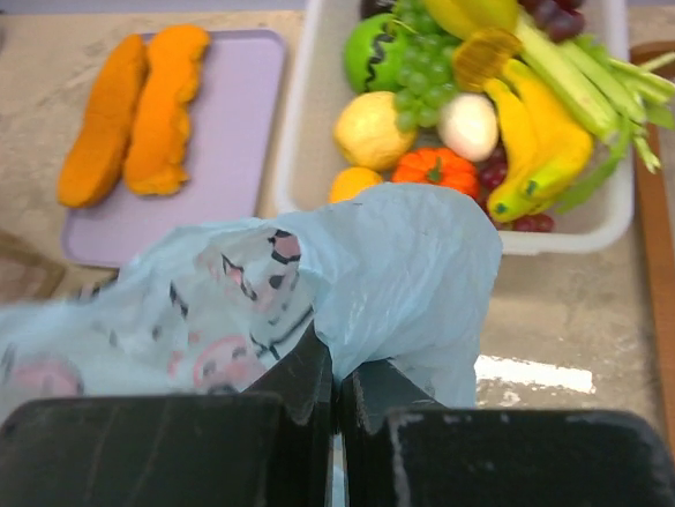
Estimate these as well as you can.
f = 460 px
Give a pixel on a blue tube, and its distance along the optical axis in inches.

No blue tube visible

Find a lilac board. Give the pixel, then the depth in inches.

(234,120), 20.4 inches

